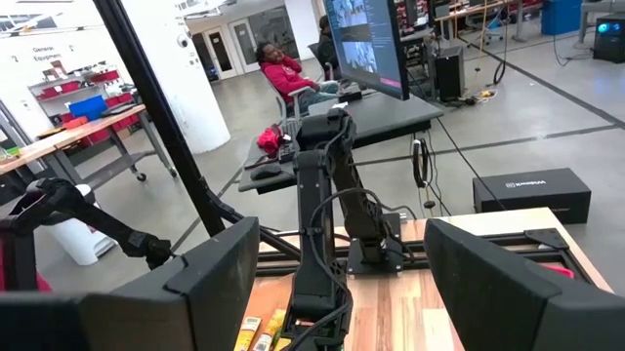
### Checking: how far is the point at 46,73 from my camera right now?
4790 mm.

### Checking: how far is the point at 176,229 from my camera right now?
2866 mm.

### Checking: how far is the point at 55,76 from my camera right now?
4859 mm.

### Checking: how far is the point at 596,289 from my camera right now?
60 mm.

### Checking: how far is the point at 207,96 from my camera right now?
4293 mm.

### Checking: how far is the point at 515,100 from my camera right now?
3511 mm.

